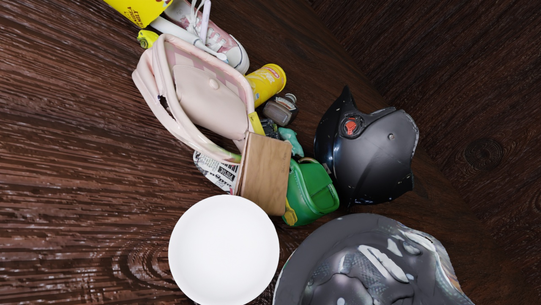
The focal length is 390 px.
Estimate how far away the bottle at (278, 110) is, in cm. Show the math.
Edge pixels: (262, 110), (298, 110)
Real size ≈ 9.0 cm
Apparent size = 298 − 262 = 36 px
Distance from the camera = focal length × real size / apparent size = 390 × 9.0 / 36 = 97.5 cm
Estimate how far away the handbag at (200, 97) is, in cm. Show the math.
Edge pixels: (137, 66), (254, 130)
Real size ≈ 20.5 cm
Apparent size = √((254 − 137)² + (130 − 66)²) = 133 px
Distance from the camera = focal length × real size / apparent size = 390 × 20.5 / 133 = 60.1 cm
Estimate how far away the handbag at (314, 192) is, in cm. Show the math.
Edge pixels: (307, 157), (307, 224)
Real size ≈ 11.9 cm
Apparent size = 224 − 157 = 67 px
Distance from the camera = focal length × real size / apparent size = 390 × 11.9 / 67 = 69.3 cm
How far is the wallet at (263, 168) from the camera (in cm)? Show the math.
Edge pixels: (281, 140), (267, 214)
Real size ≈ 10.9 cm
Apparent size = √((281 − 267)² + (214 − 140)²) = 75 px
Distance from the camera = focal length × real size / apparent size = 390 × 10.9 / 75 = 56.7 cm
